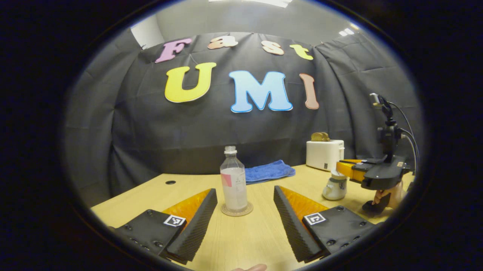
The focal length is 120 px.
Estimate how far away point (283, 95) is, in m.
0.664
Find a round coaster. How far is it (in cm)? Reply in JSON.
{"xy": [234, 213], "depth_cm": 27.2}
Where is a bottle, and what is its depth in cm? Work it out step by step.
Pixel: (232, 168)
Opposite edges: (221, 180), (245, 177)
Apparent size = sqrt((245 - 221)**2 + (180 - 177)**2) = 24 px
Physical size ~ 5.8 cm
Distance = focal length * physical size / apparent size = 120 * 5.8 / 24 = 29.0 cm
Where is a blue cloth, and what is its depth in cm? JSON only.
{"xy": [274, 170], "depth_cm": 56.9}
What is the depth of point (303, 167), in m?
0.620
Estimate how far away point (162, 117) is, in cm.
60.9
